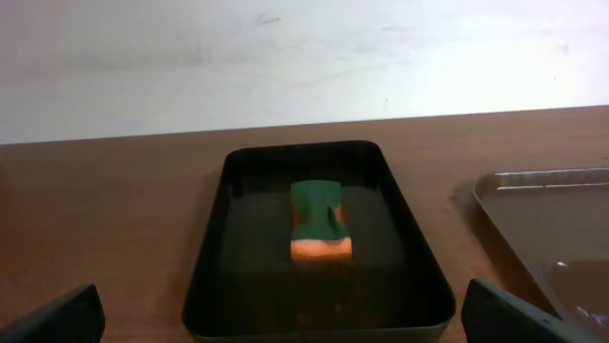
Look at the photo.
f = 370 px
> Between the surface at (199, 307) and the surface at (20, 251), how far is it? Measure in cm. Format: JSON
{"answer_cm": 24.1}
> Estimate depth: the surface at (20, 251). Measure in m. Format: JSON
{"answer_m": 0.373}
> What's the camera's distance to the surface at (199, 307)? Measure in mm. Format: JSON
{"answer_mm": 281}
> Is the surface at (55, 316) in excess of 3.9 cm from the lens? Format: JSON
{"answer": true}
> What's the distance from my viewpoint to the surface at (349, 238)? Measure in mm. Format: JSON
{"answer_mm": 335}
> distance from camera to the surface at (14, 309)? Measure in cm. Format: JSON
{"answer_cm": 30.5}
